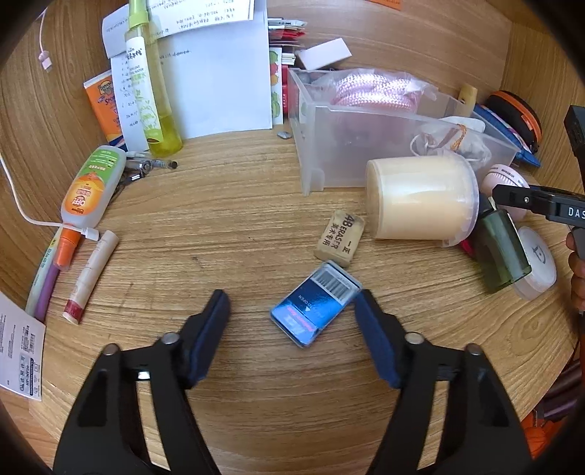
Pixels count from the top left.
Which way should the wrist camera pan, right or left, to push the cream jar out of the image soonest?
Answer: Left.
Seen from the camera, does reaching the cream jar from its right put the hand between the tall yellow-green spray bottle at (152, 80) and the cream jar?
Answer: No.
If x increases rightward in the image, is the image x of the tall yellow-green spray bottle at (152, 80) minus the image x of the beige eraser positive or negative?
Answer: Negative.
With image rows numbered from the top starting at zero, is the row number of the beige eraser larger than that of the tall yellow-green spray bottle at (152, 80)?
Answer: Yes.
